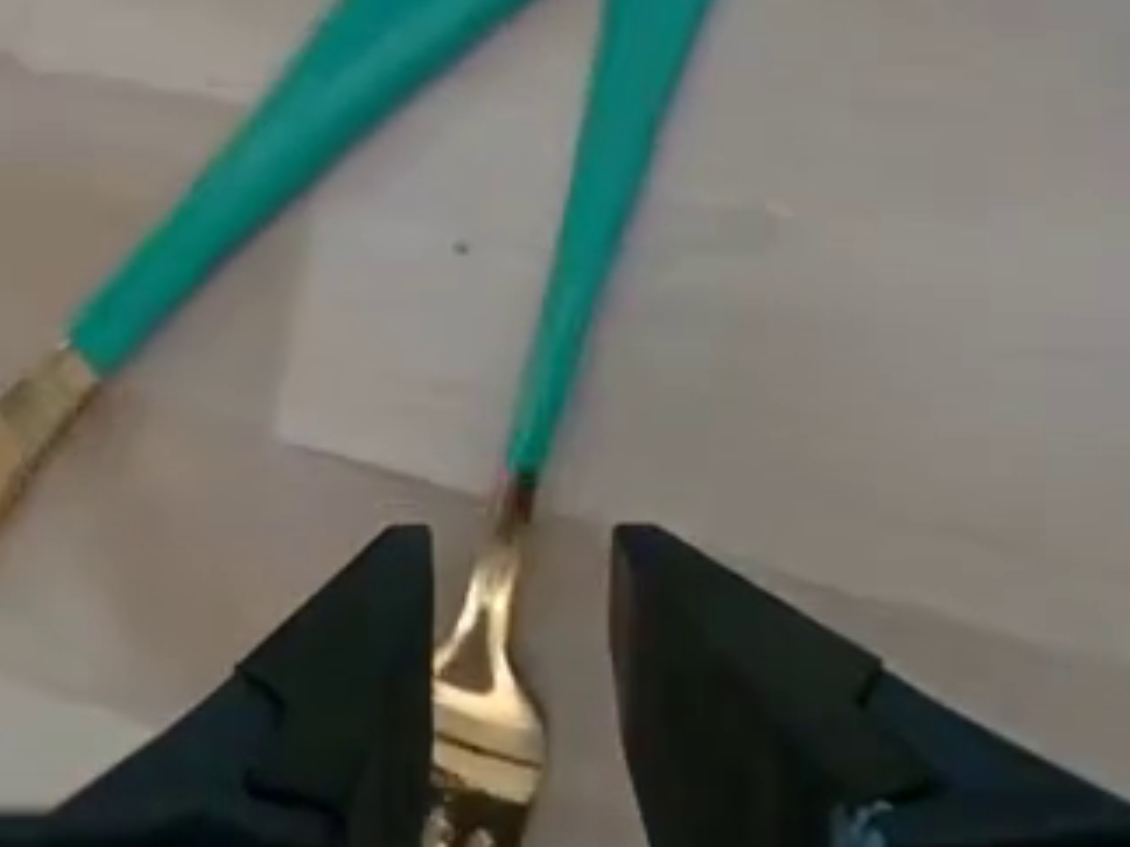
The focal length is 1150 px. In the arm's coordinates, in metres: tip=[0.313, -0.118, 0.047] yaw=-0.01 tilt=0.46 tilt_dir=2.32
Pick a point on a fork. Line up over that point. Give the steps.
Fork: pixel (544, 351)
Where the gripper would land: (623, 500)
Gap right in the picture: about -0.010 m
Gap up in the picture: about 0.021 m
Picture right, in the arm's axes = (cos(yaw), sin(yaw)) = (cos(-0.01), sin(-0.01)) = (1.000, -0.010)
Picture up, in the arm's axes = (-sin(yaw), cos(yaw)) = (0.010, 1.000)
Move = gap right * picture right + gap up * picture up = -0.010 * (1.000, -0.010) + 0.021 * (0.010, 1.000) = (-0.010, 0.021) m
Goal = tip + move = (0.313, -0.118) + (-0.010, 0.021) = (0.303, -0.097) m
Distance to move = sqrt((-0.010)^2 + 0.021^2) = 0.023 m
Lined up before moving (within 0.02 m)? 0.023 >= 0.02, so no
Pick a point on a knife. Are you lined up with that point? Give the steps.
Knife: pixel (225, 208)
Where the gripper would land: (623, 500)
Gap right in the picture: about -0.057 m
Gap up in the picture: about 0.041 m
Picture right, in the arm's axes = (cos(yaw), sin(yaw)) = (cos(-0.01), sin(-0.01)) = (1.000, -0.010)
Picture up, in the arm's axes = (-sin(yaw), cos(yaw)) = (0.010, 1.000)
Move = gap right * picture right + gap up * picture up = -0.057 * (1.000, -0.010) + 0.041 * (0.010, 1.000) = (-0.057, 0.042) m
Goal = tip + move = (0.313, -0.118) + (-0.057, 0.042) = (0.256, -0.076) m
Distance to move = sqrt((-0.057)^2 + 0.042^2) = 0.071 m
Lined up (within 0.02 m)? 0.071 >= 0.02, so no
